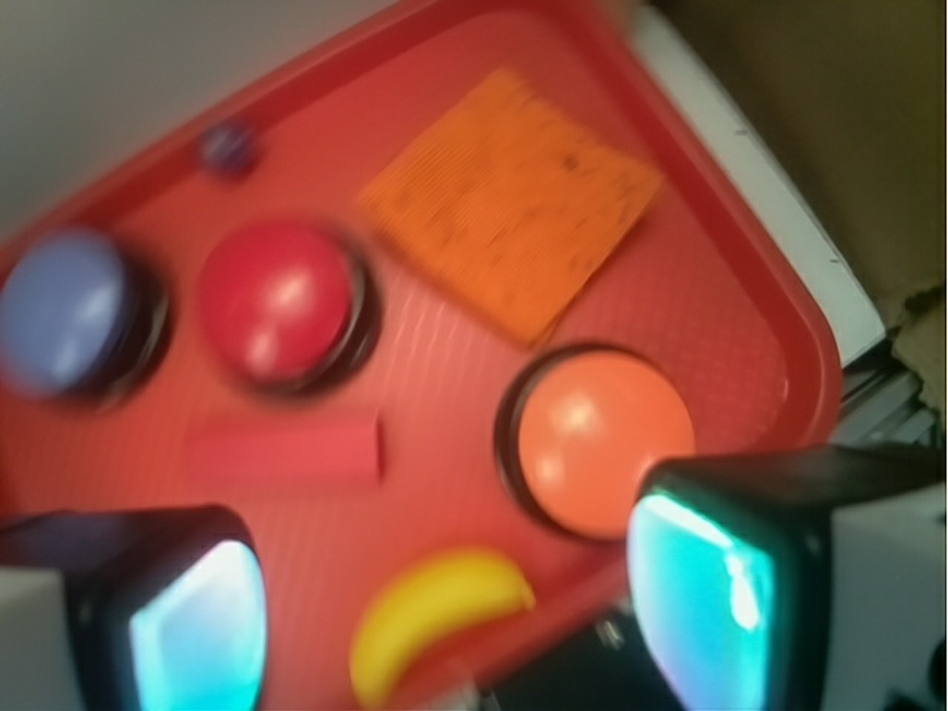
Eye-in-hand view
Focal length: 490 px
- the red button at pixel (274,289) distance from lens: 8.2 inches
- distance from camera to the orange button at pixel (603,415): 7.8 inches
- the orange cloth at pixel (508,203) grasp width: 4.0 inches
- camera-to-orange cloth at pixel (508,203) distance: 8.9 inches
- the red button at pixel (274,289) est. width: 2.8 inches
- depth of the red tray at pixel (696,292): 9.4 inches
